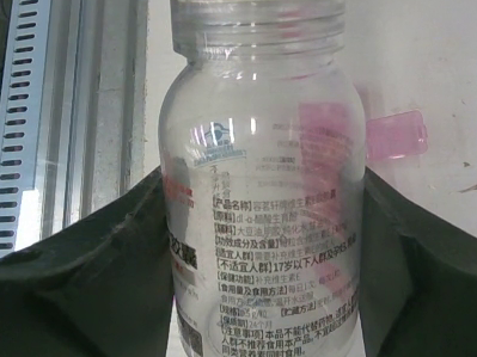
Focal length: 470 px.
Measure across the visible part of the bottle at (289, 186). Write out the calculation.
Physical size ≈ 4.6 cm
Endpoints: (165, 186), (361, 186)
Apparent size = 361 - 165 = 196 px
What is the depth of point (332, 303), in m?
0.110
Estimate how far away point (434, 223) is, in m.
0.094
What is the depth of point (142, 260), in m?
0.097
